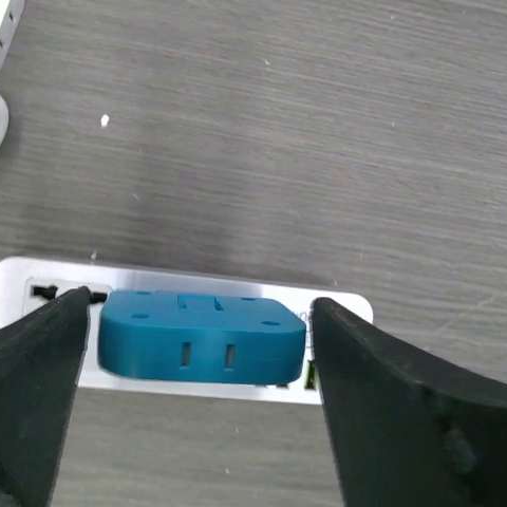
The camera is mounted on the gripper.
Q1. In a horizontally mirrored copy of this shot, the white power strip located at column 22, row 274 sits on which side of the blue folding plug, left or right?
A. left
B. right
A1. B

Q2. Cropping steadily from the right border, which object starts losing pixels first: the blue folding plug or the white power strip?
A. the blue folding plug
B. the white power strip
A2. A

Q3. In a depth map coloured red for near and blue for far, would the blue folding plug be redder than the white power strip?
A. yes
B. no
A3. A

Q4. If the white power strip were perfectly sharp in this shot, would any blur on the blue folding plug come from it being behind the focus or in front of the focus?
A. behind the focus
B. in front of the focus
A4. B

